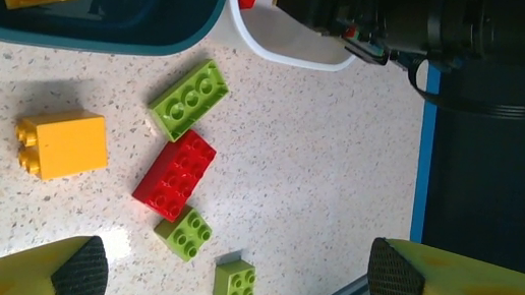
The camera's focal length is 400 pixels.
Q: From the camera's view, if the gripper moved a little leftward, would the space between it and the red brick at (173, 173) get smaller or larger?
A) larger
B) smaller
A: B) smaller
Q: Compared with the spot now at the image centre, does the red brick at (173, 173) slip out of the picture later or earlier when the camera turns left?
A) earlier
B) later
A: B) later
